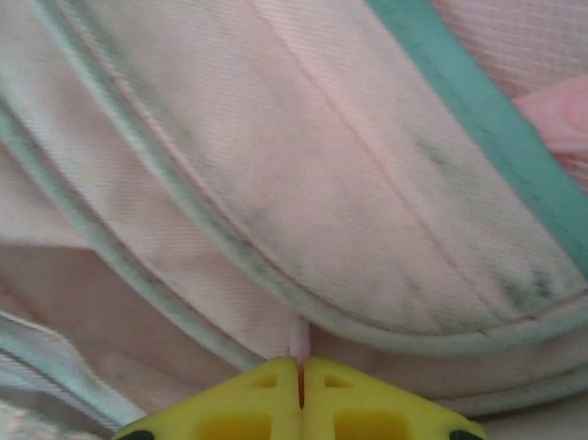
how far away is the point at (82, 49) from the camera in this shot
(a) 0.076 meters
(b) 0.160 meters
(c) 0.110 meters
c
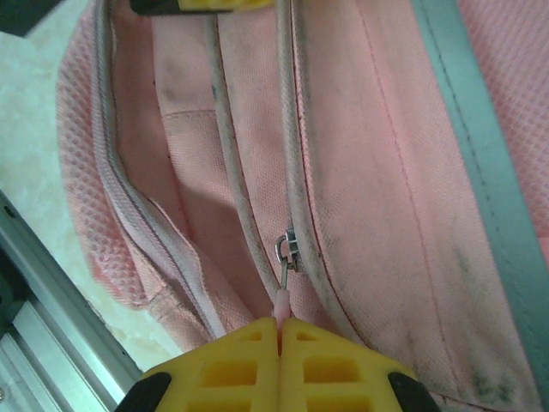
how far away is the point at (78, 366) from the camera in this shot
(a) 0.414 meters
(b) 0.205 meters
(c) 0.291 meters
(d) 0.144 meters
b
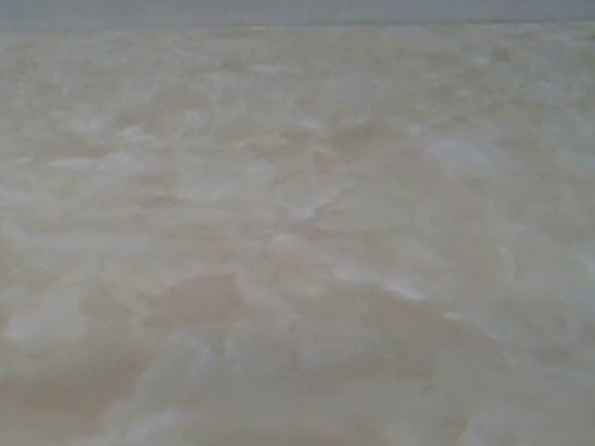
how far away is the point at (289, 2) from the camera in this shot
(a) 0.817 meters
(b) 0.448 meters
b
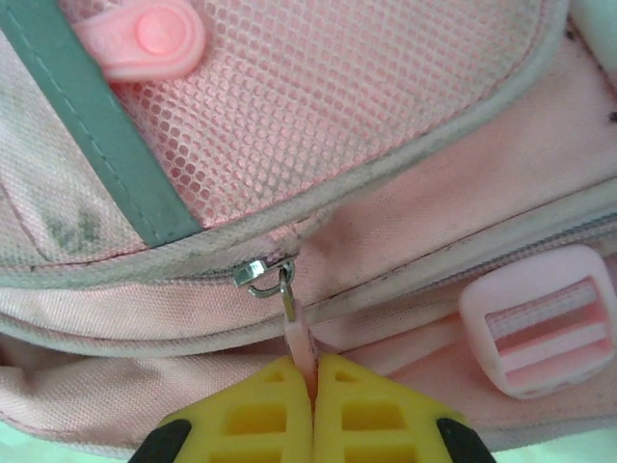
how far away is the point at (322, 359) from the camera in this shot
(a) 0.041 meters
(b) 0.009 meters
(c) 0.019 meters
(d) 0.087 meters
d
